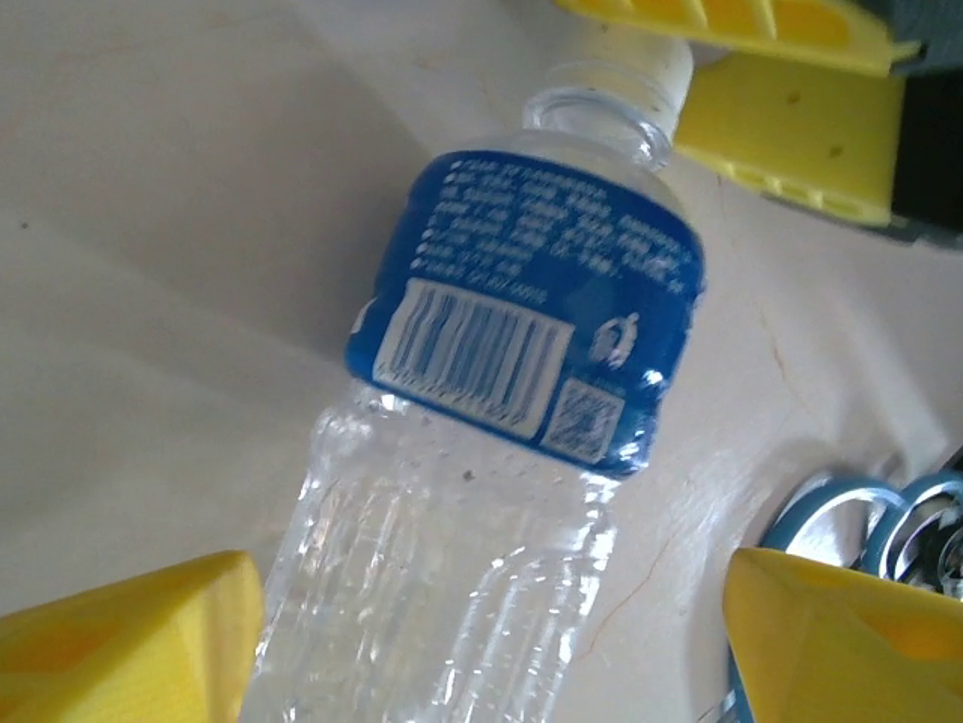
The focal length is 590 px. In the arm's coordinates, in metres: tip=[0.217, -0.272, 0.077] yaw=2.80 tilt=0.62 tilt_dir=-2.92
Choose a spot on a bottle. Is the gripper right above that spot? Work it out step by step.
Bottle: pixel (519, 335)
Where the gripper would land: (363, 477)
Offset right in the image ≈ 0.004 m
Offset up in the image ≈ 0.039 m
Image right, in the arm's axes = (cos(yaw), sin(yaw)) = (cos(2.80), sin(2.80)) = (-0.942, 0.335)
Image up, in the arm's axes = (-sin(yaw), cos(yaw)) = (-0.335, -0.942)
Move = offset right * image right + offset up * image up = 0.004 * (-0.942, 0.335) + 0.039 * (-0.335, -0.942) = (-0.017, -0.035) m
New position = tip + move = (0.217, -0.272) + (-0.017, -0.035) = (0.200, -0.307) m
Length of the move = sqrt((-0.017)^2 + (-0.035)^2) = 0.039 m
Lined up (within 0.02 m)? 0.039 >= 0.02, so no
